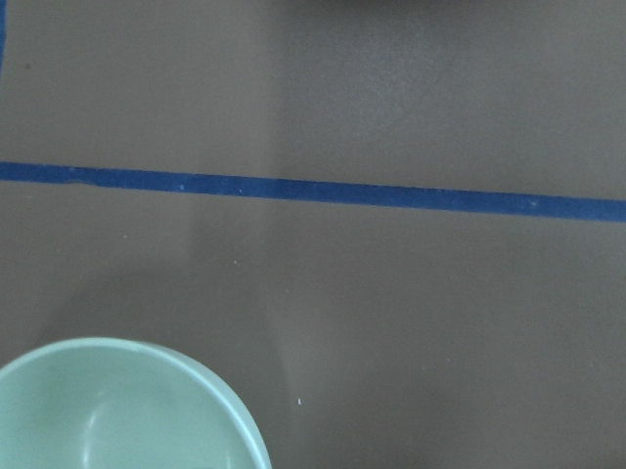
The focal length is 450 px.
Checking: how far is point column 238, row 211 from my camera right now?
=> I'd say 0.223 m.
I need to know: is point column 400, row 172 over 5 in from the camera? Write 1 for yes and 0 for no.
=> 1
